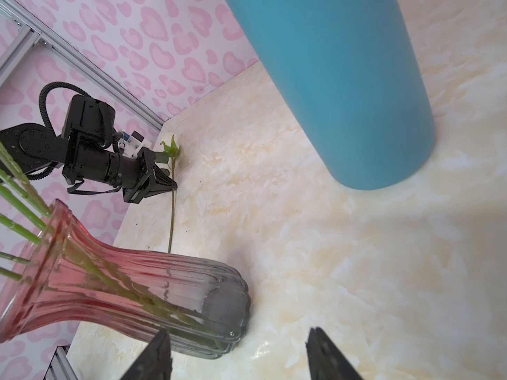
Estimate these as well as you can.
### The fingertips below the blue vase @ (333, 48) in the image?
Yes.

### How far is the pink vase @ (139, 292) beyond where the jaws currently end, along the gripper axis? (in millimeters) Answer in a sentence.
Projected onto the approach axis, the distance from the fingertips to the pink vase @ (139, 292) comes to 91 millimeters.

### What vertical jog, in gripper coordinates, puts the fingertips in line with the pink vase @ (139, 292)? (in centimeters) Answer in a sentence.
The gripper's vertical error to the pink vase @ (139, 292), expressed in its own frame, is 6.6 centimeters down.

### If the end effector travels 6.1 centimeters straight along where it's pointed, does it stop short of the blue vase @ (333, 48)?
yes

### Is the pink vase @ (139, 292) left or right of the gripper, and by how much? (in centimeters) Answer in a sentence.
The arm's lateral step to align the jaws with the pink vase @ (139, 292) is 8.5 centimeters left.

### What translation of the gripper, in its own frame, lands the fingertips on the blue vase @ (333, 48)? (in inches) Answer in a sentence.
Measured from the fingertips in the tool frame, the blue vase @ (333, 48) lies 2.2 inches right, 4.1 inches up and 3.8 inches forward.

